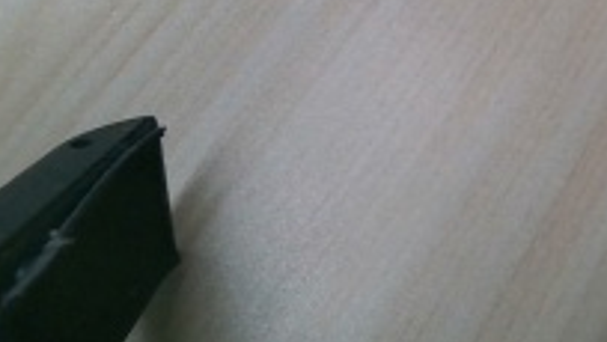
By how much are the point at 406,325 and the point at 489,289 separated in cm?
1.3

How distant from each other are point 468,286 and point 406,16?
5.0cm

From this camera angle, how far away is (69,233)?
0.071 m

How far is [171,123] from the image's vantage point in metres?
0.114

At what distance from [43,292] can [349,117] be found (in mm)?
57

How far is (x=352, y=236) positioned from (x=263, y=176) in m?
0.018

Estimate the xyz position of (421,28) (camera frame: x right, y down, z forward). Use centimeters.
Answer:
(2.1, -2.6, 11.4)

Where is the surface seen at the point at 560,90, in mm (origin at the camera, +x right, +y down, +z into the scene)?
(44, -14, 105)

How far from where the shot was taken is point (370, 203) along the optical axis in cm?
10.3

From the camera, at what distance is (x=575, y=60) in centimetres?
10.7

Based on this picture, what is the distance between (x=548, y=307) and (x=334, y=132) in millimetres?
44

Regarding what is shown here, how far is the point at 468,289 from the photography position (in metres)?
0.096

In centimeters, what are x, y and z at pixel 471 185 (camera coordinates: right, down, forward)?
(2.7, 0.2, 10.2)

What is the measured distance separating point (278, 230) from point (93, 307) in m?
0.034

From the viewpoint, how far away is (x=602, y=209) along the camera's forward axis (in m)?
0.097

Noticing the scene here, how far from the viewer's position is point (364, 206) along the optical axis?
0.338 ft

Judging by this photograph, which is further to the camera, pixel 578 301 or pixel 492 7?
pixel 492 7

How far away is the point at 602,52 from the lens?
10.7 centimetres

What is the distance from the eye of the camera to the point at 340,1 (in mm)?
118
